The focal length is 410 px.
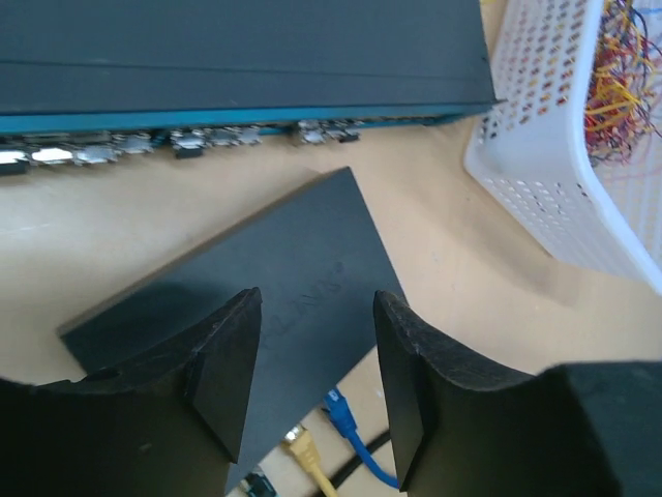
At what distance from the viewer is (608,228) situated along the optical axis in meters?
0.263

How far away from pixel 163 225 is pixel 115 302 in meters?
0.047

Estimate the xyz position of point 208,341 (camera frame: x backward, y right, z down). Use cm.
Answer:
(-9.5, -2.9, 2.0)

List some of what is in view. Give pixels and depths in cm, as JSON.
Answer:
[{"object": "small flat black switch box", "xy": [264, 264], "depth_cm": 19.2}]

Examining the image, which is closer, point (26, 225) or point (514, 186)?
point (26, 225)

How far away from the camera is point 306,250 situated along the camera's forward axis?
0.207 meters

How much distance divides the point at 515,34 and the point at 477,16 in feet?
0.254

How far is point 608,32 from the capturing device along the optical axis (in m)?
0.322

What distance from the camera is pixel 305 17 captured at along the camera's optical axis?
18.8 cm

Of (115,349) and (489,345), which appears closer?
(115,349)

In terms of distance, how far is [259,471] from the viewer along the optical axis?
0.199m

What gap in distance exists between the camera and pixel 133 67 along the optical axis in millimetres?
142

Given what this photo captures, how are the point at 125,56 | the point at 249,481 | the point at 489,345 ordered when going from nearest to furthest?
the point at 125,56
the point at 249,481
the point at 489,345

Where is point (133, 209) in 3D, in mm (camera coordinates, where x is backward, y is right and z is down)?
(-180, -89, -20)

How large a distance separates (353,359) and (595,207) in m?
0.177

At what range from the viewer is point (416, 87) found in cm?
23.4

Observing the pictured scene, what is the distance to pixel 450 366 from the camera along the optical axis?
0.259ft

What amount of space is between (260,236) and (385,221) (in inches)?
4.38
